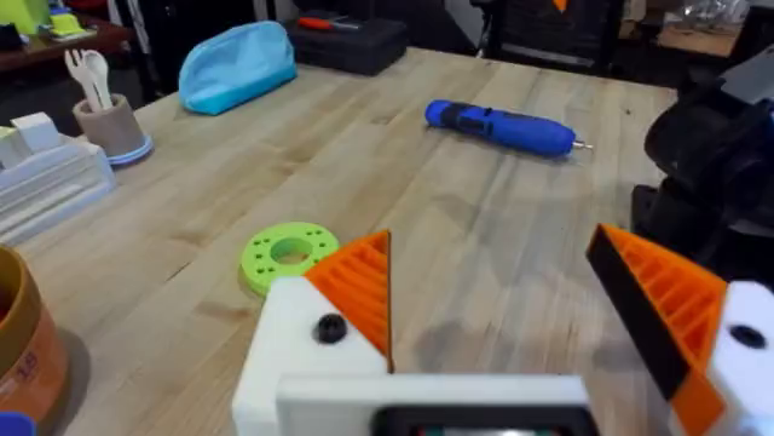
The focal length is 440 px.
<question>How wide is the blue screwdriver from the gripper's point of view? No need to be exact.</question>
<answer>Approx. 0.05 m.</answer>
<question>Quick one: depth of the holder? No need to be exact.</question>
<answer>Approx. 0.46 m.</answer>
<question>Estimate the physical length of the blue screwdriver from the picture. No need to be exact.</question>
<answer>Approx. 0.23 m.</answer>
